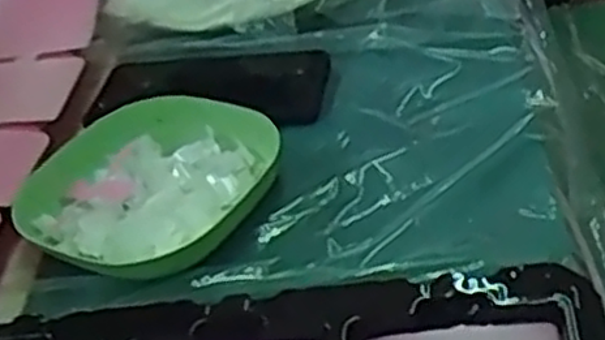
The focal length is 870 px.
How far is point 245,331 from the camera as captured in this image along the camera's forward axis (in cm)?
41.0

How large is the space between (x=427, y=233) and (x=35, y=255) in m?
0.23

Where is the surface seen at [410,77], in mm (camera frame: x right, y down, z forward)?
(74, -64, 601)

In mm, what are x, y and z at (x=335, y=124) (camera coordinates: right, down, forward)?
(22, -30, 584)

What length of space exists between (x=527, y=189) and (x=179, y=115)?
9.21 inches

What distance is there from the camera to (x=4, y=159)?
60.6 cm

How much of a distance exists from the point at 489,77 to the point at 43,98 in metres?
0.35

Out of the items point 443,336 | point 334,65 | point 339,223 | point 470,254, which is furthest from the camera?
point 334,65

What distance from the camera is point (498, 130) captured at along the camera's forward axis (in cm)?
53.5

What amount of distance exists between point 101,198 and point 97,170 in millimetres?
28

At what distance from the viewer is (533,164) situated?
0.51m

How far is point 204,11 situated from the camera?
2.275 feet

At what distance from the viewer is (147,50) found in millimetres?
695

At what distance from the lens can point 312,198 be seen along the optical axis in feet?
1.72

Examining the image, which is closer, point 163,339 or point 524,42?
point 163,339

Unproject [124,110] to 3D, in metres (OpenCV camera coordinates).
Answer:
(-0.114, -0.039, 0.586)

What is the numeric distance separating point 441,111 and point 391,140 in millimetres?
43

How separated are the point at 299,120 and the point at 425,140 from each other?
0.10 m

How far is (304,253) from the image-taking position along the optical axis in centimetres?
48.5

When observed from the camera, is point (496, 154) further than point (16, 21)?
No

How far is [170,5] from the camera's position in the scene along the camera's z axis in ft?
2.29

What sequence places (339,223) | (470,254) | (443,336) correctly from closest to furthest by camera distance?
(443,336) → (470,254) → (339,223)

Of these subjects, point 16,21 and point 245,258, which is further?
point 16,21
